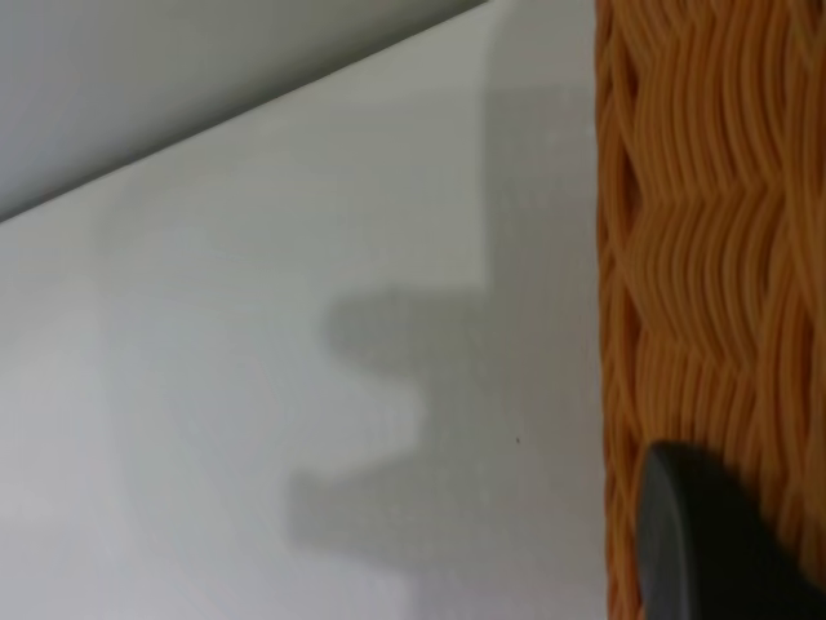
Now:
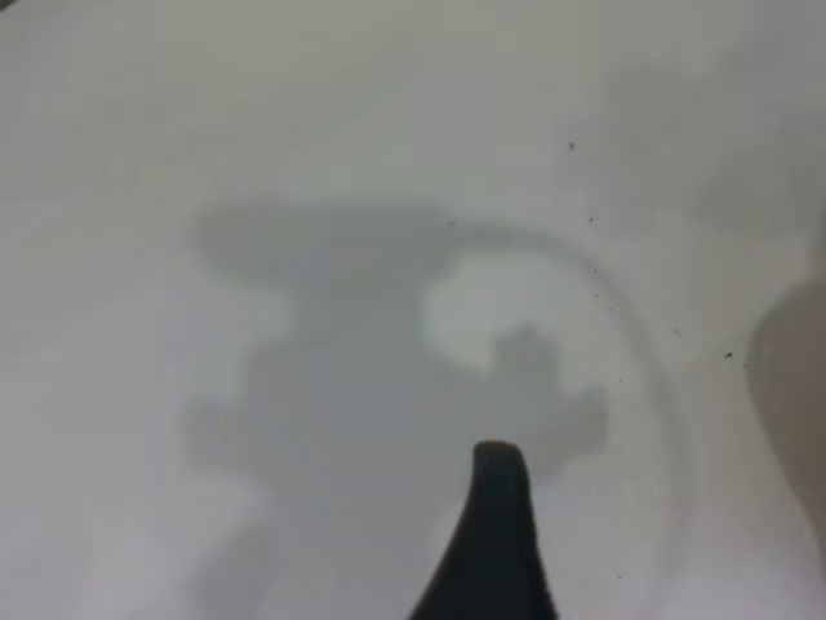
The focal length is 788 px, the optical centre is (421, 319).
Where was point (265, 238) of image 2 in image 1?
[318, 408]
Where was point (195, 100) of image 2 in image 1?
[285, 263]
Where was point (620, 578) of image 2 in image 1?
out of view
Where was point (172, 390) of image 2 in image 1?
[190, 543]
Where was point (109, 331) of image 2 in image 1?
[146, 468]
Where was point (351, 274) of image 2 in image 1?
[395, 463]
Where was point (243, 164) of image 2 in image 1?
[315, 332]
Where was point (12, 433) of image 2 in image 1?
[30, 549]
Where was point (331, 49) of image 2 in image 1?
[424, 239]
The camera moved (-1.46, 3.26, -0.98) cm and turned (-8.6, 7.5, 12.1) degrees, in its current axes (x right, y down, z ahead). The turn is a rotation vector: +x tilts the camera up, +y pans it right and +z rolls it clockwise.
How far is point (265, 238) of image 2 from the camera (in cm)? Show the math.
Same point in image 1: (318, 408)
Lens distortion: small
Corrected for the turn = (318, 408) rotated by (8.6, -7.5, -12.1) degrees = (221, 322)
Disparity in y = 322 - 238 = 84 px
Pixels from centre = 322 - 319 = 3 px
Depth = (focal length * move down - pixels from centre * move ahead) / disparity = (788 * 3.26 - 3 * (-0.98)) / 84 = (2568.88 - (-2.94)) / 84 = 2571.82 / 84 = 30.6 cm
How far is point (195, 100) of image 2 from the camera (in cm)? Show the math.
Same point in image 1: (285, 263)
Lens distortion: small
Corrected for the turn = (285, 263) rotated by (8.6, -7.5, -12.1) degrees = (150, 182)
Disparity in y = 182 - 100 = 82 px
Pixels from centre = 182 - 319 = -137 px
Depth = (focal length * move down - pixels from centre * move ahead) / disparity = (788 * 3.26 - (-137) * (-0.98)) / 82 = (2568.88 - 134.26) / 82 = 2434.62 / 82 = 29.7 cm
